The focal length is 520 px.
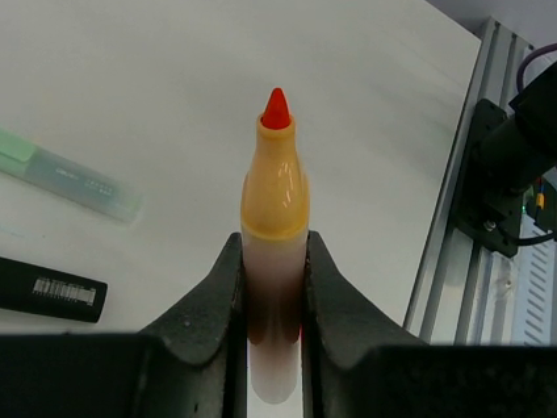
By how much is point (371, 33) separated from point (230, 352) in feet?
1.80

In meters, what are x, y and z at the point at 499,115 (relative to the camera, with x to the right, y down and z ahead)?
(0.249, -0.106, 0.570)

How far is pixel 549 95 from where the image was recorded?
16.30 inches

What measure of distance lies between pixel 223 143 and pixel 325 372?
0.35m

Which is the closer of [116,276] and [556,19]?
[116,276]

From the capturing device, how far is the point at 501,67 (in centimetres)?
64.9

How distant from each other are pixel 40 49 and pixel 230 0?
198mm

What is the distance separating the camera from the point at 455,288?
1.401 ft

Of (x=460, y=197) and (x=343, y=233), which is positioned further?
(x=460, y=197)

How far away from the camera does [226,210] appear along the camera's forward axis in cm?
37.2

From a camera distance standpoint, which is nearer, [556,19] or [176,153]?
[176,153]

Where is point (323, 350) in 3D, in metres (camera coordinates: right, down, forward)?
(0.006, 0.020, 0.074)

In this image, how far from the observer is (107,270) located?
1.037 ft

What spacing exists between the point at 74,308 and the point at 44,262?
3.8 centimetres

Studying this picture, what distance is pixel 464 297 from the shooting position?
16.78 inches

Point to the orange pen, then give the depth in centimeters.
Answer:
(273,192), 9.9 centimeters

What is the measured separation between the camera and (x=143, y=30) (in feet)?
1.40

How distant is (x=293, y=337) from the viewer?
5.18 inches
